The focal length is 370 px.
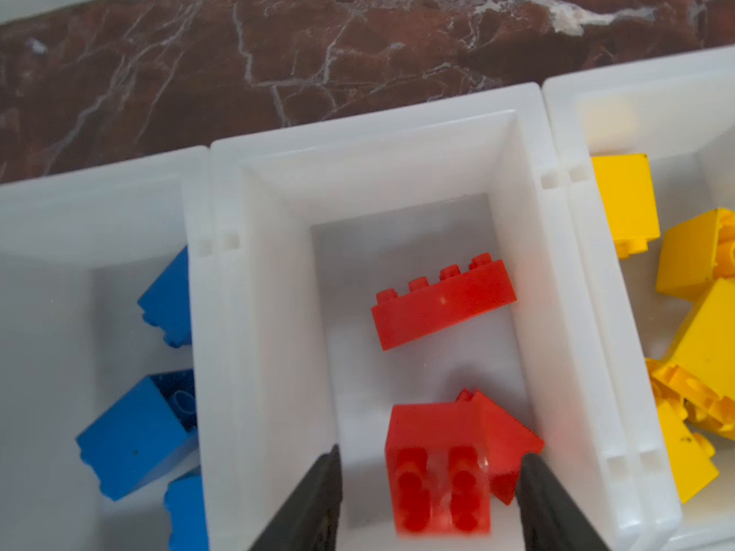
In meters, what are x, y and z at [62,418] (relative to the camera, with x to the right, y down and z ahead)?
(-0.140, 0.062, 0.205)

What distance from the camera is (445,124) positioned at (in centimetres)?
12.9

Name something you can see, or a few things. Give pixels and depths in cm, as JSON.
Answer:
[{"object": "square red lego", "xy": [439, 484], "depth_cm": 11.3}, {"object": "long red lego", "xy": [445, 306], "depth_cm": 16.5}]

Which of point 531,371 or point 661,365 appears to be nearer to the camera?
point 661,365

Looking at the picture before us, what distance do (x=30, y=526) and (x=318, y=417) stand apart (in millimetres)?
123

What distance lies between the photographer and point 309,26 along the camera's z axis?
0.235 m

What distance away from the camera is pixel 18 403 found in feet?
0.616

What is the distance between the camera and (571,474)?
0.136m

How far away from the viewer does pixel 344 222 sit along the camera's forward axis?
0.689 ft

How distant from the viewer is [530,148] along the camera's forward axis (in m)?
0.123

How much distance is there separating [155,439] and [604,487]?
17.7cm

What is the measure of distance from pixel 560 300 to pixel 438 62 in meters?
0.165

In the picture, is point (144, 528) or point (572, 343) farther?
point (144, 528)

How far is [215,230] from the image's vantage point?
139 mm

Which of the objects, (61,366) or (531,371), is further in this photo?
(61,366)

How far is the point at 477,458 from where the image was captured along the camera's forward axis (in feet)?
0.369

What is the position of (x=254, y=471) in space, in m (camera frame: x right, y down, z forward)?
(-0.033, 0.056, 0.125)

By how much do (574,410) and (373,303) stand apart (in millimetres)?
110
